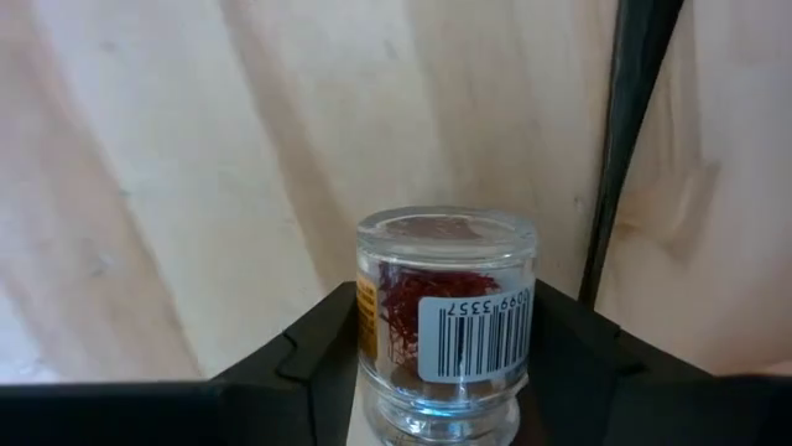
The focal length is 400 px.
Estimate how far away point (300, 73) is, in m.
0.107
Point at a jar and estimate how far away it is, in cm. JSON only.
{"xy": [447, 258], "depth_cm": 7.5}
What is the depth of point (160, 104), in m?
0.106
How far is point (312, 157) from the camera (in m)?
0.113
